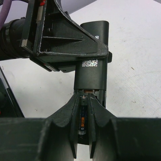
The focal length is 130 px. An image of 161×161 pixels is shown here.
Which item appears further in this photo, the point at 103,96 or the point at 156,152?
the point at 103,96

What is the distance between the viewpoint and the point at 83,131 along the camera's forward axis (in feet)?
0.46

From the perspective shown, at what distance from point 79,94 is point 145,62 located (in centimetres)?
34.9

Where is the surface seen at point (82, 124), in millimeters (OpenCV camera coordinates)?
(2, 47, 141)

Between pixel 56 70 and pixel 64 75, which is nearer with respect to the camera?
pixel 56 70

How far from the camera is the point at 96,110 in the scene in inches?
3.66

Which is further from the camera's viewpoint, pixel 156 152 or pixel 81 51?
pixel 81 51

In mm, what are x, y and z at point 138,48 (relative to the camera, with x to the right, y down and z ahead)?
(204, -113, 451)

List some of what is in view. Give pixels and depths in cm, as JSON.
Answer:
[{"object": "battery", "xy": [82, 121], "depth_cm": 14.1}, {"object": "dark remote", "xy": [91, 72], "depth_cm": 15.1}]

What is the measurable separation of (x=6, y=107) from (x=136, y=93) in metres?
0.38

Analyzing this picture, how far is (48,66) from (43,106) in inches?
9.04

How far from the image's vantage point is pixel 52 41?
16.5 cm

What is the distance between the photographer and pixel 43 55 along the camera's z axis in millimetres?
155

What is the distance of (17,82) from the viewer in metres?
0.44

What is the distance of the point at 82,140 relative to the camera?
0.463ft

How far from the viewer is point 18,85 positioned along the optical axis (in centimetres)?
43.3

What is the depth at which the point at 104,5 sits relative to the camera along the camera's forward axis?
61.5 cm

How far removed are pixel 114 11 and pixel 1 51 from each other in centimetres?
53.5
